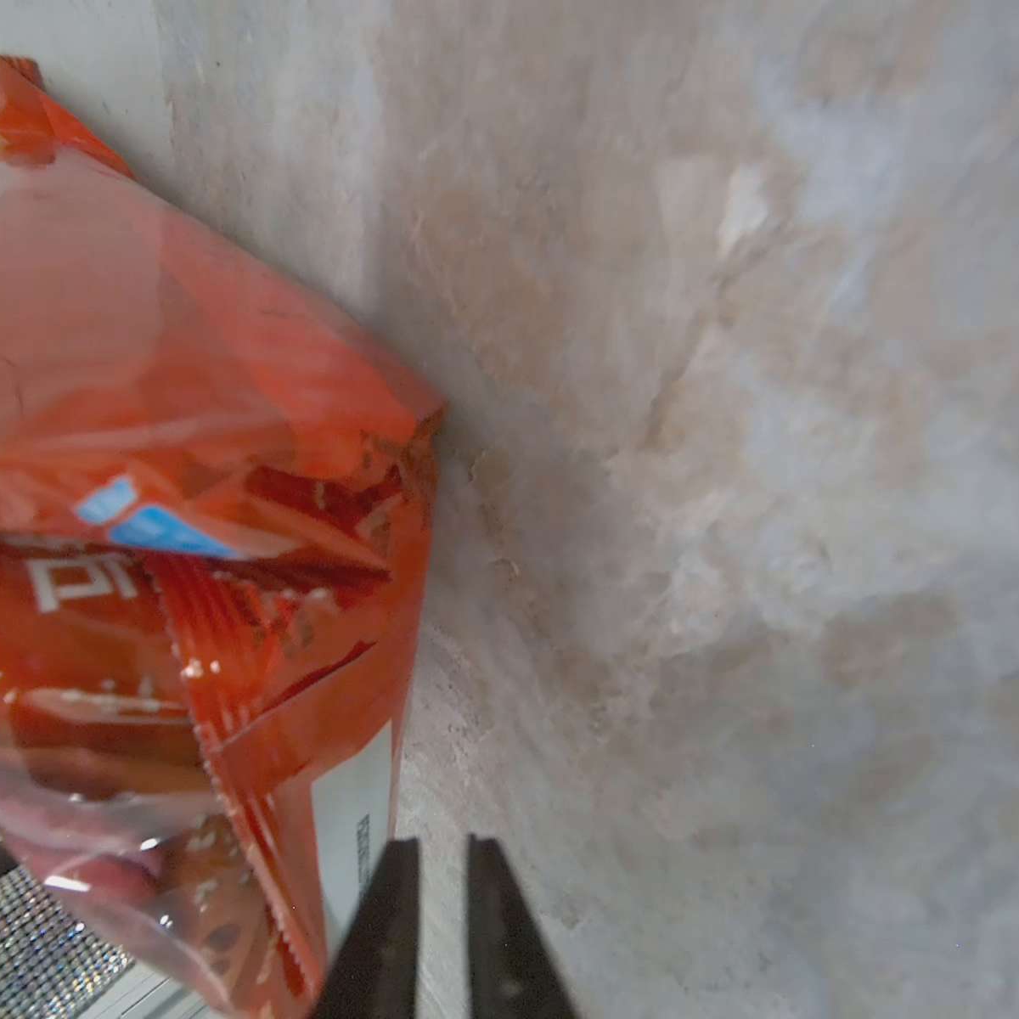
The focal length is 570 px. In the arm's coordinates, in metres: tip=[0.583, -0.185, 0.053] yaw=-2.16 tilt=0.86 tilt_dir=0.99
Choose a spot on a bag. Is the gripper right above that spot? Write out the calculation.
Bag: pixel (86, 490)
Going straight down, the gripper lands at: (572, 744)
Gap right in the picture ~ -0.025 m
Gap up in the picture ~ 0.063 m
Picture right, in the arm's axes = (cos(yaw), sin(yaw)) = (cos(-2.16), sin(-2.16)) = (-0.556, -0.831)
Picture up, in the arm's axes = (-sin(yaw), cos(yaw)) = (0.831, -0.556)
Move = gap right * picture right + gap up * picture up = -0.025 * (-0.556, -0.831) + 0.063 * (0.831, -0.556) = (0.066, -0.014) m
Target = tip + move = (0.583, -0.185) + (0.066, -0.014) = (0.649, -0.199) m
Length of the move = sqrt(0.066**2 + (-0.014)**2) = 0.067 m
Lined up (within 0.02 m)? 0.067 >= 0.02, so no
